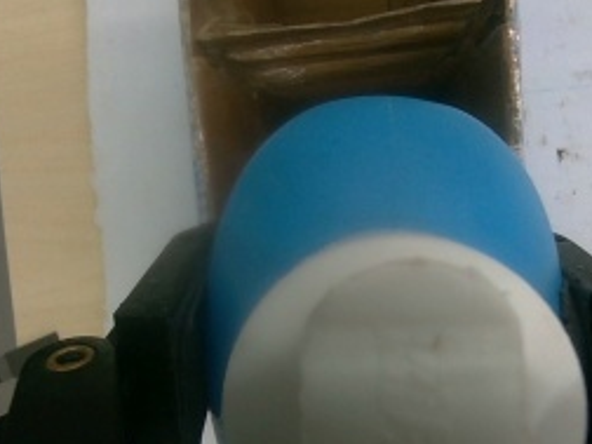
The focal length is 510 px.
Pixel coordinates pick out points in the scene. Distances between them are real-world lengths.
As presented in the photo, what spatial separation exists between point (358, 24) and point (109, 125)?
24.0 cm

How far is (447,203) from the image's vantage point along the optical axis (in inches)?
3.00

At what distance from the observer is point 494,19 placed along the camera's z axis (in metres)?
0.160

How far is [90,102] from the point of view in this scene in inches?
14.22

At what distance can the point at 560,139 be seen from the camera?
12.17 inches

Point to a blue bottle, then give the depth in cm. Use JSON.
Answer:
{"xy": [381, 189], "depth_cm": 7.6}

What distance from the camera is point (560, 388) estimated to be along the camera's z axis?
61 millimetres

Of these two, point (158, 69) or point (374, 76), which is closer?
point (374, 76)

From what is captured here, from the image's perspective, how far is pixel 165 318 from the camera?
0.075 meters

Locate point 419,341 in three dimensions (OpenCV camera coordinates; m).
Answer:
(0.015, 0.014, 0.060)

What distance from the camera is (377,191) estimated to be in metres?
0.076

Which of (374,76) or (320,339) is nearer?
(320,339)

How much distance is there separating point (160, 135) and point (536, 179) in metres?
0.248

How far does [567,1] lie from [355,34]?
200 mm

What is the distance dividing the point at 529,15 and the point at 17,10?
355 mm

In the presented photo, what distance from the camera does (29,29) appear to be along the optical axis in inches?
14.79

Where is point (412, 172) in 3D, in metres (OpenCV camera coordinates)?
(0.018, -0.008, 0.079)

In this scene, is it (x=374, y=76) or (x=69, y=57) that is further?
(x=69, y=57)
